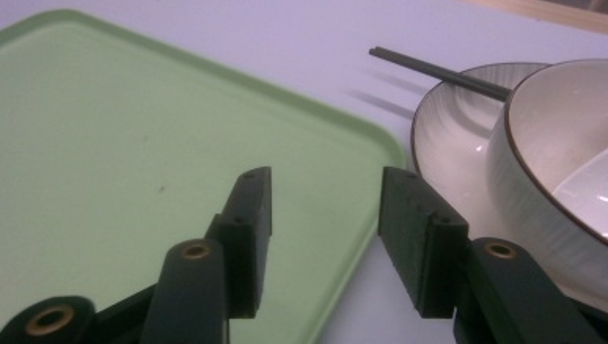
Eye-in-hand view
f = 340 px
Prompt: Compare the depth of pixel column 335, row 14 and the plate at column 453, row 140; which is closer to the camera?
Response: The plate at column 453, row 140.

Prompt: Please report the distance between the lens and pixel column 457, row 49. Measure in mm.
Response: 306 millimetres.

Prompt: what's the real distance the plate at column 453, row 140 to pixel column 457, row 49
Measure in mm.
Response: 129 millimetres.

